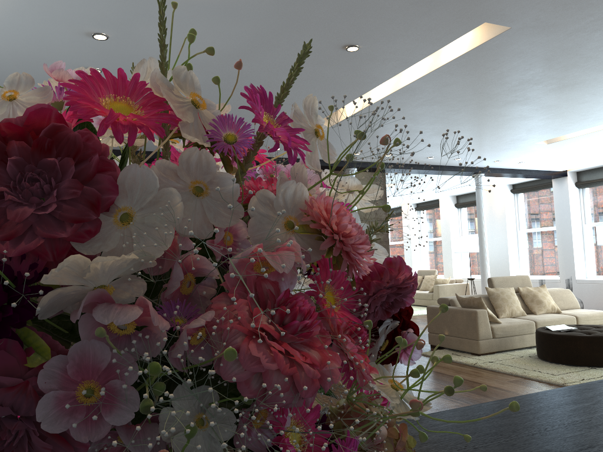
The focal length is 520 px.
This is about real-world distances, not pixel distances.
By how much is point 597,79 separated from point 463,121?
5.55 ft

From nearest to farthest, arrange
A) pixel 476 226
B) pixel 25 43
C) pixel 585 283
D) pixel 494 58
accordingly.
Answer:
pixel 25 43, pixel 494 58, pixel 585 283, pixel 476 226

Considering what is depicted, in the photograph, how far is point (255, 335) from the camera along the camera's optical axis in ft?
1.03

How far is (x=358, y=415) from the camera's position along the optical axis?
0.47 m

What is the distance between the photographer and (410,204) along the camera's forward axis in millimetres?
16432

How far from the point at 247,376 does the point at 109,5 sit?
12.0ft

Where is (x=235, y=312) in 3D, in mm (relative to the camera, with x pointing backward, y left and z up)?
(-313, 40, -52)

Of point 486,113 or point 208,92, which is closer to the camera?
point 208,92

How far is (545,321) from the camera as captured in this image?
6999 millimetres

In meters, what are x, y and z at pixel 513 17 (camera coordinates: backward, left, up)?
(-3.82, -1.55, 1.53)

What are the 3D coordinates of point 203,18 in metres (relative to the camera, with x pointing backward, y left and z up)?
(-3.63, 0.68, 1.44)

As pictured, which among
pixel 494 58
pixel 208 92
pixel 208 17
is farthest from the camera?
pixel 208 92

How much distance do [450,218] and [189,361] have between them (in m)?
15.0

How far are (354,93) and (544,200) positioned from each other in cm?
861

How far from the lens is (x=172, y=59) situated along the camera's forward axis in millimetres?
4309

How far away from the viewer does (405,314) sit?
0.54 meters

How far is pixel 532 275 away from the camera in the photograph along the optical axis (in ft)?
40.9

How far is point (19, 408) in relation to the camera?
0.29 metres

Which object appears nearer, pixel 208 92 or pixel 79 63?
pixel 79 63

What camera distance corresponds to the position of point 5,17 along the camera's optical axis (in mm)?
3494

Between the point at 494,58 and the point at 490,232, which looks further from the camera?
the point at 490,232

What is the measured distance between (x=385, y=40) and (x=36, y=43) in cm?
266

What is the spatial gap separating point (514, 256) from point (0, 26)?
1198cm
